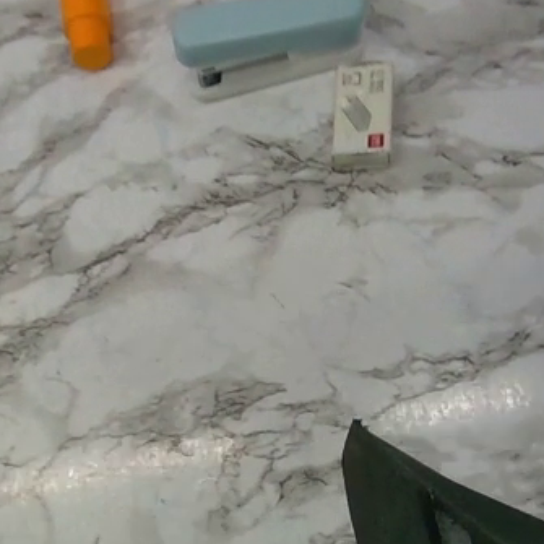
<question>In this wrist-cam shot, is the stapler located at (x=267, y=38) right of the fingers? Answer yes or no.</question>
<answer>yes</answer>
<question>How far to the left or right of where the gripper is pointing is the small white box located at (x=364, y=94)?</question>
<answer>Probably 4.2 inches right.</answer>
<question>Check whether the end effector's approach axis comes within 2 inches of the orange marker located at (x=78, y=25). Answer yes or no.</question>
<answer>no</answer>
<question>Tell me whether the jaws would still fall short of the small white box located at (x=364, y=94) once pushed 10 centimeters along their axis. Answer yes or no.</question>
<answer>yes</answer>
